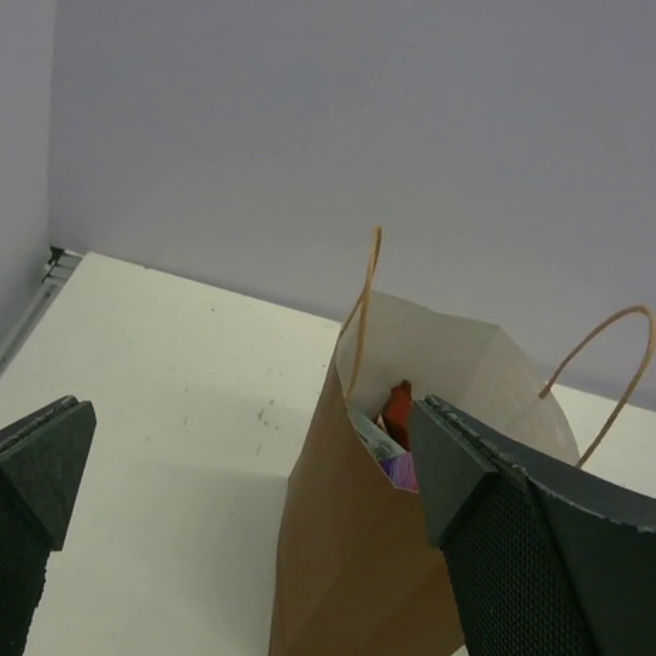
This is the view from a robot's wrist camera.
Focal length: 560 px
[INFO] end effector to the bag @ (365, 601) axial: 3.3 centimeters
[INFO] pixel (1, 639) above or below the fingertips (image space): below
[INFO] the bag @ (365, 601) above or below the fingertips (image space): below
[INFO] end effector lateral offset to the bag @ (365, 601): 6.8 centimeters right
